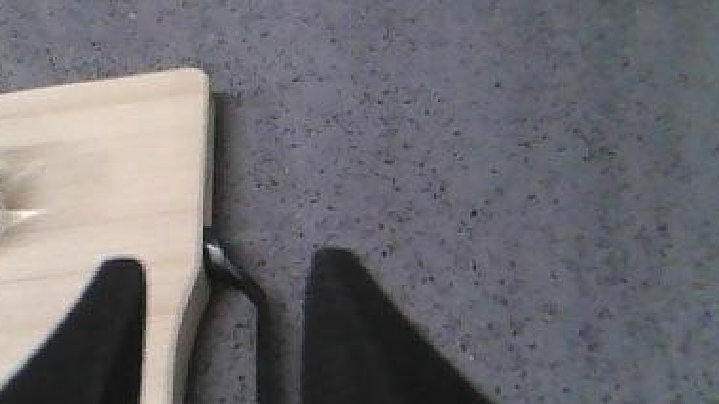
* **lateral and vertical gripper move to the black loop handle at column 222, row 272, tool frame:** 0.3 cm to the left / 9.3 cm down
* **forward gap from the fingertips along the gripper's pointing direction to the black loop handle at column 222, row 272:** 15.3 cm
